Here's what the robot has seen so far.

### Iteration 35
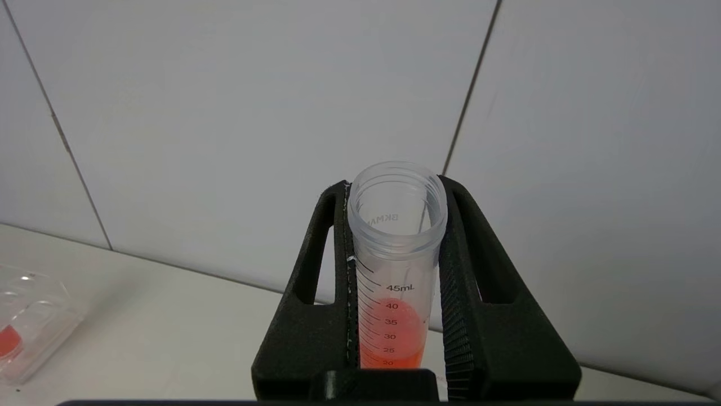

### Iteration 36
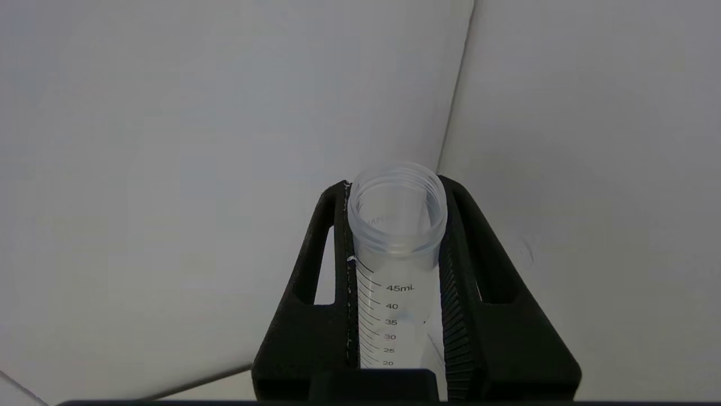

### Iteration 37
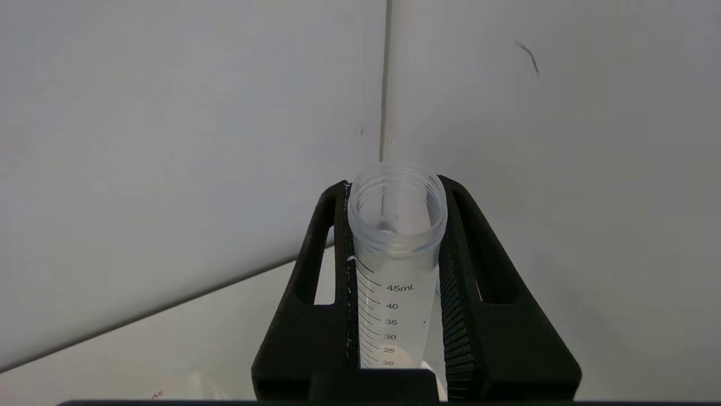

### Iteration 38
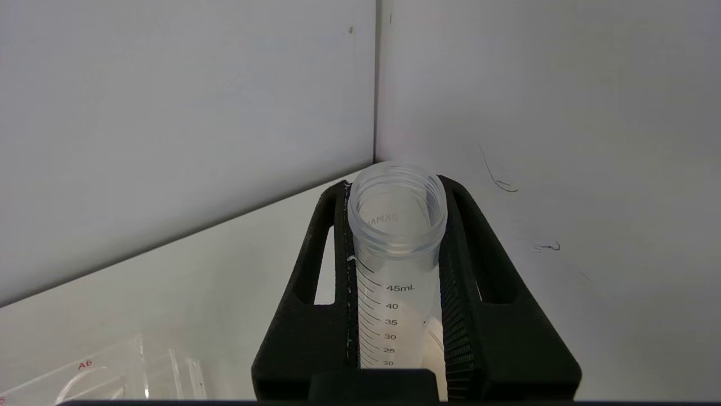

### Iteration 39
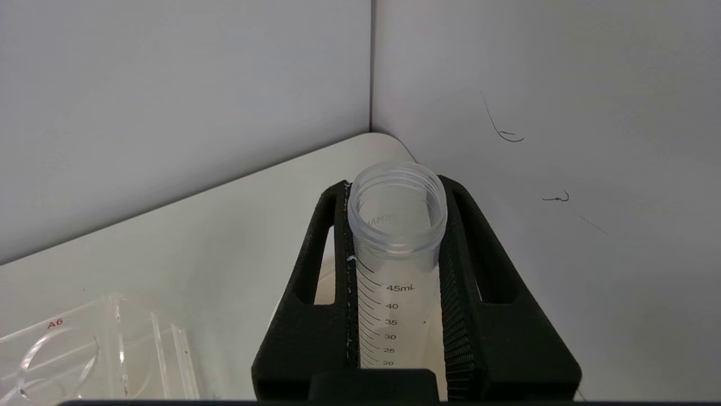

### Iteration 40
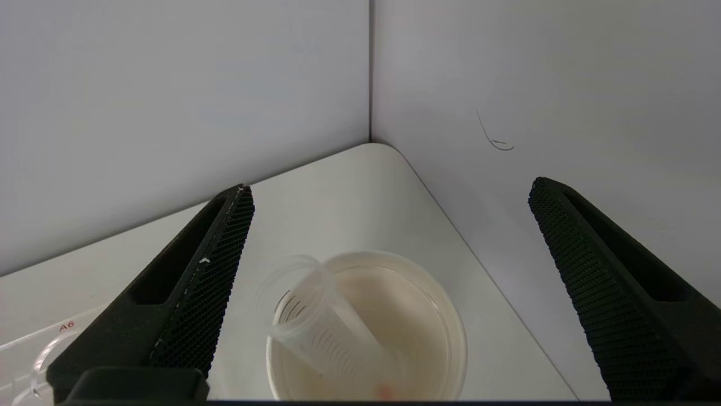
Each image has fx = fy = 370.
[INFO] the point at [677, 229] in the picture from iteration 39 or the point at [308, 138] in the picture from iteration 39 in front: The point at [677, 229] in the picture from iteration 39.
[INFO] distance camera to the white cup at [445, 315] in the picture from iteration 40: 0.151m.
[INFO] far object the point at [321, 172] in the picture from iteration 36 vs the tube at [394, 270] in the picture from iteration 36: The point at [321, 172] in the picture from iteration 36.
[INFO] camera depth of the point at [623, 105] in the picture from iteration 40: 0.120m.
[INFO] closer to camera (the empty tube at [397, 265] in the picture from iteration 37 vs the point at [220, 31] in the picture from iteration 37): The empty tube at [397, 265] in the picture from iteration 37.
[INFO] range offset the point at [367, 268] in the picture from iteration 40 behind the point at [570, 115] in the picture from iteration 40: 0.023m.
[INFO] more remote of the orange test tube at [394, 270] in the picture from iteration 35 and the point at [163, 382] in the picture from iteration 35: The point at [163, 382] in the picture from iteration 35.
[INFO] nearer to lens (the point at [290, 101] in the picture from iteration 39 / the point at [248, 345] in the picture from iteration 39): The point at [248, 345] in the picture from iteration 39.
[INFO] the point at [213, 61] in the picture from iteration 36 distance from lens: 0.219m.
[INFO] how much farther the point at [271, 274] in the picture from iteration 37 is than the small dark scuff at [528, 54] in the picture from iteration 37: 0.207m.
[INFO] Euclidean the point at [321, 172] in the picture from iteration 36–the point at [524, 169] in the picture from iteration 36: 0.154m.
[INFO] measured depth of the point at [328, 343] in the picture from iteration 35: 0.074m.
